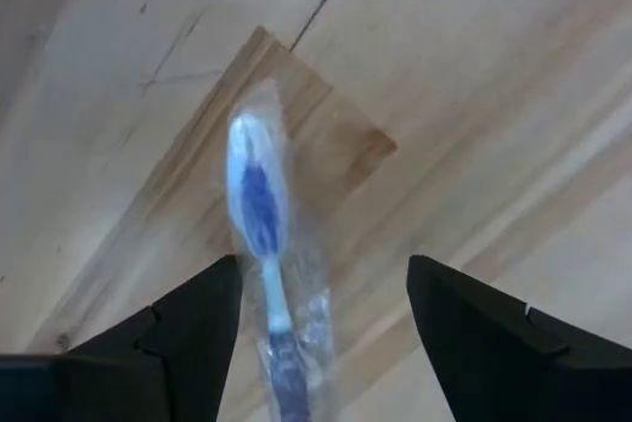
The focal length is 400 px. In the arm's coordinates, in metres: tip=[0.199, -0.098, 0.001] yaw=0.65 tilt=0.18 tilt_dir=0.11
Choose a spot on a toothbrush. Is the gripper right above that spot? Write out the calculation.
Toothbrush: pixel (257, 190)
Spot straight below the gripper: (318, 259)
Error right in the image ≈ -0.018 m
Error up in the image ≈ 0.025 m
Image right, in the arm's axes = (cos(yaw), sin(yaw)) = (cos(0.65), sin(0.65)) = (0.796, 0.605)
Image up, in the arm's axes = (-sin(yaw), cos(yaw)) = (-0.605, 0.796)
Move = error right · image right + error up · image up = -0.018 · (0.796, 0.605) + 0.025 · (-0.605, 0.796) = (-0.029, 0.009) m
Goal = tip + move = (0.199, -0.098) + (-0.029, 0.009) = (0.170, -0.089) m
Distance to move = √((-0.029)² + 0.009²) = 0.030 m
Lined up (within 0.02 m)? 0.030 ≥ 0.02, so no
